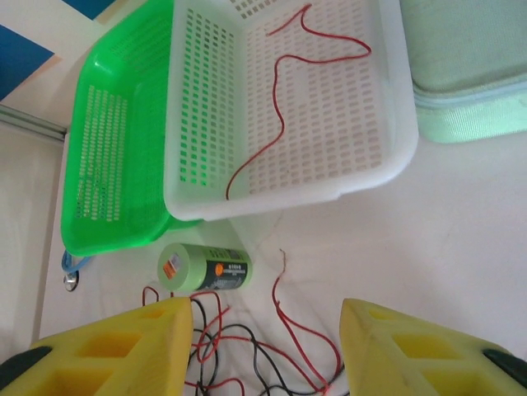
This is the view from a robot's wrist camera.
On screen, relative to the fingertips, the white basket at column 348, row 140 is higher.
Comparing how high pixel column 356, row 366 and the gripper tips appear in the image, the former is lower.
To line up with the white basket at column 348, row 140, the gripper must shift right.
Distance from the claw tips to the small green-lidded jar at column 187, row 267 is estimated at 24.0 centimetres.
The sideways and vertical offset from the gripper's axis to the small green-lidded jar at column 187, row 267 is 7.7 centimetres to the left and 13.3 centimetres down.
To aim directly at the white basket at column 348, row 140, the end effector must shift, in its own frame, down.
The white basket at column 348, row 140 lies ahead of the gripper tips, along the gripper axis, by 27.9 centimetres.
